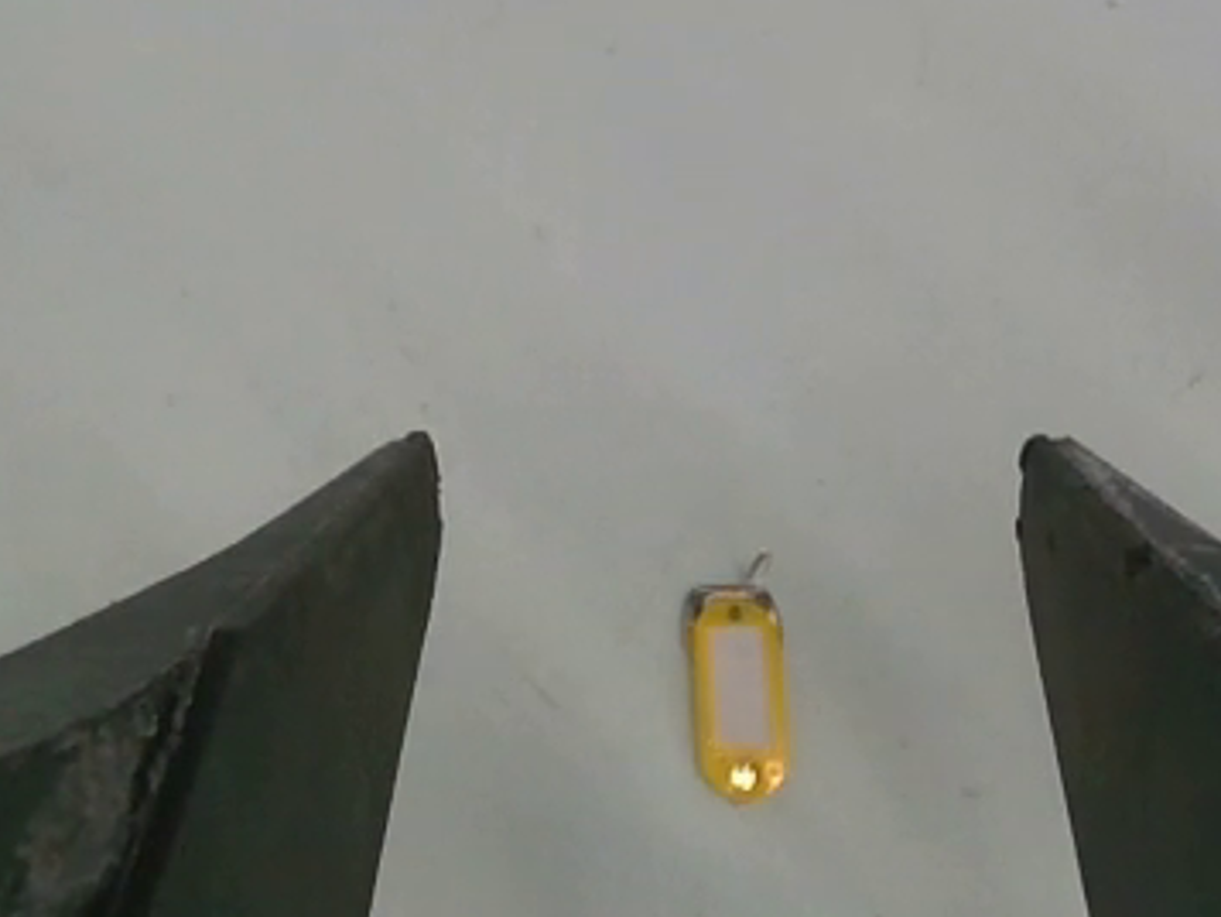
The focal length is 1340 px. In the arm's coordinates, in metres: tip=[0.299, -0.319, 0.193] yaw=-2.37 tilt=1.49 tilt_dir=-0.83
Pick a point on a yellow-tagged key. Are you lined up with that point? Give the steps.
Yellow-tagged key: at (737, 696)
Where the gripper would land if it went straight down: (484, 844)
Offset right in the picture ≈ 0.057 m
Offset up in the picture ≈ 0.038 m
Picture right, in the arm's axes = (cos(yaw), sin(yaw)) = (cos(-2.37), sin(-2.37)) = (-0.717, -0.697)
Picture up, in the arm's axes = (-sin(yaw), cos(yaw)) = (0.697, -0.717)
Move = offset right * picture right + offset up * picture up = 0.057 * (-0.717, -0.697) + 0.038 * (0.697, -0.717) = (-0.014, -0.067) m
New position = tip + move = (0.299, -0.319) + (-0.014, -0.067) = (0.285, -0.386) m
Length of the move = sqrt((-0.014)^2 + (-0.067)^2) = 0.068 m
Lined up (within 0.02 m)? 0.068 >= 0.02, so no
